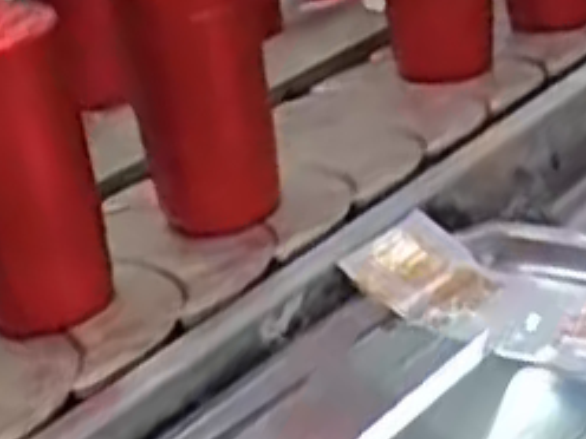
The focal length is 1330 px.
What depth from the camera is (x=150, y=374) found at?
653 millimetres

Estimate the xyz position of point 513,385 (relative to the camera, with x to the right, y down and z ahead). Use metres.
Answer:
(0.110, 0.083, 0.657)

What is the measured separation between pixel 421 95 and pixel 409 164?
125 millimetres

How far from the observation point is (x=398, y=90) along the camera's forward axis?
3.140 ft

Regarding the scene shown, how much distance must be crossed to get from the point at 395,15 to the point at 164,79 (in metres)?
0.261

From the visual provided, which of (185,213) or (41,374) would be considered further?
(185,213)

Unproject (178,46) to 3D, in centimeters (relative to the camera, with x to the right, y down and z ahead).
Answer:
(-6.6, -10.0, 76.9)

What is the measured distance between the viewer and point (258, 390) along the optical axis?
0.672m

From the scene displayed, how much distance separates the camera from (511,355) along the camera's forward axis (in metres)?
0.657

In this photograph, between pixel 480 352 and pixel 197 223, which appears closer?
pixel 480 352

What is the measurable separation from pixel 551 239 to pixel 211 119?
21.2 centimetres

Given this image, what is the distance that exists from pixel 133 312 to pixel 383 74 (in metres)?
0.335

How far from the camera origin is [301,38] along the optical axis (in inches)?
47.16

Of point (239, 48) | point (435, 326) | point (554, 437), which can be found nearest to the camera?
point (554, 437)

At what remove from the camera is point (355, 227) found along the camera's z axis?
73.5cm

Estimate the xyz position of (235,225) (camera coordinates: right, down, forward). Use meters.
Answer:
(-0.035, 0.004, 0.813)

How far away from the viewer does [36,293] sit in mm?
715

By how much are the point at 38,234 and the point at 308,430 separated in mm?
175

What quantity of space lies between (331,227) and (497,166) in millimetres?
111

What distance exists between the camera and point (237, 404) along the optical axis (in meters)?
0.661

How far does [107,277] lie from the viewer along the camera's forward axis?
74.0cm

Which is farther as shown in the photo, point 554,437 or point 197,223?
point 197,223

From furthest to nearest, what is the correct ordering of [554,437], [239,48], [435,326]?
[239,48]
[435,326]
[554,437]
